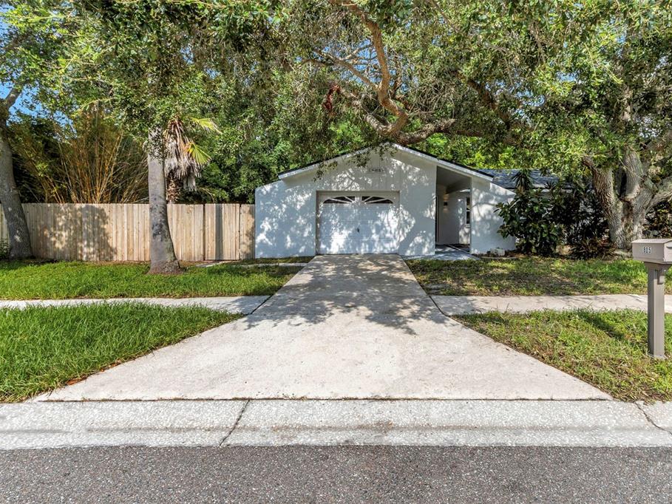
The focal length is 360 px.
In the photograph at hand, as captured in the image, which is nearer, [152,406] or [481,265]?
[152,406]

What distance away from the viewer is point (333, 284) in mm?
7511

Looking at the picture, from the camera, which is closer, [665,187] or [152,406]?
[152,406]

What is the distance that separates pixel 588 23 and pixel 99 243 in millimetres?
13799

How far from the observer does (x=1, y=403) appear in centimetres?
301

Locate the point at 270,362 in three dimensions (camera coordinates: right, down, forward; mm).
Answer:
(-669, 1129, 3711)

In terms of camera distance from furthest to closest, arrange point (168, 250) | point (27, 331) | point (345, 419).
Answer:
point (168, 250) > point (27, 331) > point (345, 419)

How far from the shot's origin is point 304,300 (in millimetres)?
6164

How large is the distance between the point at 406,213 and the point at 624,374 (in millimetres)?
9360

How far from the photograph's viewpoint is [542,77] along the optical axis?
15.9ft

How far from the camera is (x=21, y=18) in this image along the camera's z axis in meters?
5.05

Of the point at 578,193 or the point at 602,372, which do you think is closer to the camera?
the point at 602,372

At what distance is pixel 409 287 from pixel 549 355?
3.57 m

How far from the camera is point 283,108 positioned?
27.5 ft

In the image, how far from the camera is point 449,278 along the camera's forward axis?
8.01 metres

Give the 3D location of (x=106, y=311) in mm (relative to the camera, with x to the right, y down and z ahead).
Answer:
(-3203, 833, 5168)

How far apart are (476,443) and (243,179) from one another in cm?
1960

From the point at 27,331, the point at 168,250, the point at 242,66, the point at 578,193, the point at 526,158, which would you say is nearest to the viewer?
the point at 27,331

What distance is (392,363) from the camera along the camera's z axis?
11.9 ft

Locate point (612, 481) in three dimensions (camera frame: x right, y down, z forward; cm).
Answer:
(158, 131, 200)

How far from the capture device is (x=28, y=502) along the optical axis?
78.5 inches

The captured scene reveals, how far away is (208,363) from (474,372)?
2.64 meters

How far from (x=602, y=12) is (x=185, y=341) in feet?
19.6
